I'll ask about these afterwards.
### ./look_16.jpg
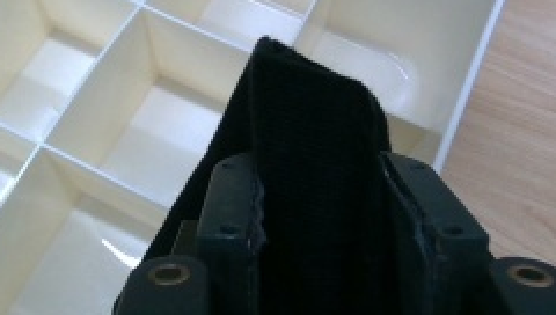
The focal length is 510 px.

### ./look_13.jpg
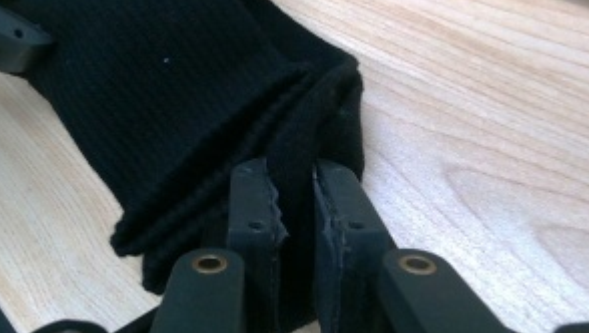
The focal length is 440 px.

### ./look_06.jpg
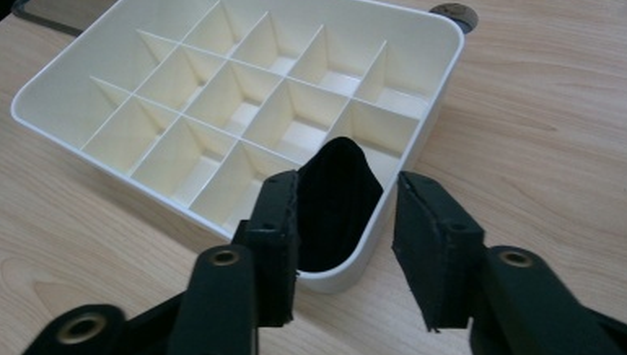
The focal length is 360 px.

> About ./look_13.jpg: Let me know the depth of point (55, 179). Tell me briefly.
The camera is separated from point (55, 179) by 166 mm.
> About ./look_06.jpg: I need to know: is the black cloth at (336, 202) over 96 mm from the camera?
yes
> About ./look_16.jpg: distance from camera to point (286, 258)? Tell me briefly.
In camera coordinates, point (286, 258) has a depth of 88 mm.
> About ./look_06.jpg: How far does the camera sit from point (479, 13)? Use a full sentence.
The distance from the camera to point (479, 13) comes out to 343 mm.
